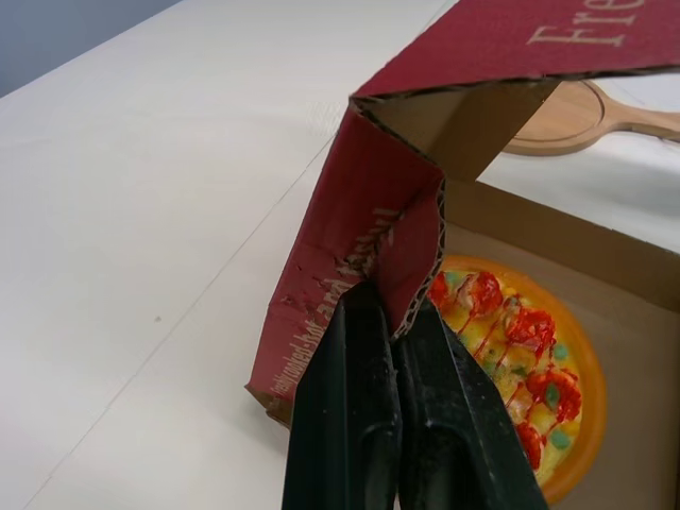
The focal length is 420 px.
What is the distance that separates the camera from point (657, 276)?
0.968 feet

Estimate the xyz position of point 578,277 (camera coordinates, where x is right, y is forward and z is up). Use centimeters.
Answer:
(18.5, 32.5, -1.8)

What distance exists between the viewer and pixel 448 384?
0.063m

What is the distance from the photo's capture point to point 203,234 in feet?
1.203

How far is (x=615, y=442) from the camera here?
244 mm

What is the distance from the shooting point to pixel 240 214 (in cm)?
38.3

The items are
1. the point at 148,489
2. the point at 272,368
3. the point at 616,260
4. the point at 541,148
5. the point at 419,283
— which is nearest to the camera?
the point at 419,283

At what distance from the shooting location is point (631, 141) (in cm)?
44.3

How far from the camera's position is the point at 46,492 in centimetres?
23.8

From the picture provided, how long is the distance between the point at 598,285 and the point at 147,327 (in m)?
0.342

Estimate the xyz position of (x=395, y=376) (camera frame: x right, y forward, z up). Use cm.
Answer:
(0.8, 6.4, -1.9)

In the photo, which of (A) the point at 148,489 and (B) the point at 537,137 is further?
(B) the point at 537,137

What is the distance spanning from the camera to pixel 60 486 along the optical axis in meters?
0.240

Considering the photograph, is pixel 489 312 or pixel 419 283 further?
pixel 489 312

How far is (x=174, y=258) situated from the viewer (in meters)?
0.350

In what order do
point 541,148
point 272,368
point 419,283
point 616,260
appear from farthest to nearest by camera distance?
point 541,148
point 616,260
point 272,368
point 419,283

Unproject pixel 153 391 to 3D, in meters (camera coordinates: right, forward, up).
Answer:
(-0.124, 0.275, -0.090)

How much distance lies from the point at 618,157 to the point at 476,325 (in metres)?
0.284

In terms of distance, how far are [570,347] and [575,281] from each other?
76 millimetres

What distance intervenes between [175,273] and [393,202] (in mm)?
301

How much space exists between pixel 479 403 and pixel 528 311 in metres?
0.246

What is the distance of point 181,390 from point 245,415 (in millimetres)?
49

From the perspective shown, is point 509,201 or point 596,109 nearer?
point 509,201
